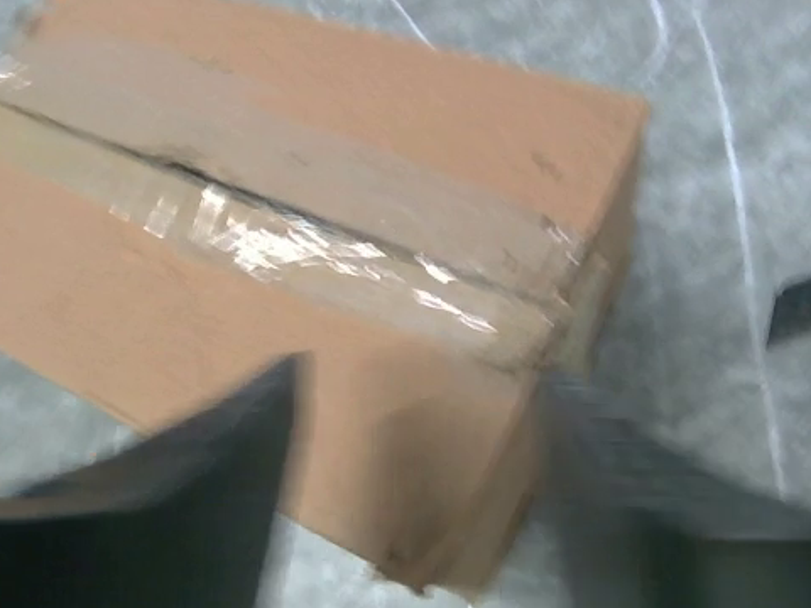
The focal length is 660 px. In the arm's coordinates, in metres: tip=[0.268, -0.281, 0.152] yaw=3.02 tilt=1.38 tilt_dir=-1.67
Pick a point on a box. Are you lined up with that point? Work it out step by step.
Box: at (190, 188)
Spot straight below the gripper: (440, 417)
Gap right in the picture ≈ -0.089 m
Gap up in the picture ≈ 0.085 m
Picture right, in the arm's axes = (cos(yaw), sin(yaw)) = (cos(3.02), sin(3.02)) = (-0.993, 0.121)
Picture up, in the arm's axes = (-sin(yaw), cos(yaw)) = (-0.121, -0.993)
Move = gap right × picture right + gap up × picture up = -0.089 × (-0.993, 0.121) + 0.085 × (-0.121, -0.993) = (0.078, -0.095) m
Goal = tip + move = (0.268, -0.281) + (0.078, -0.095) = (0.346, -0.376) m
Length of the move = √(0.078² + (-0.095)²) = 0.123 m
Lined up (within 0.02 m)? 0.123 ≥ 0.02, so no
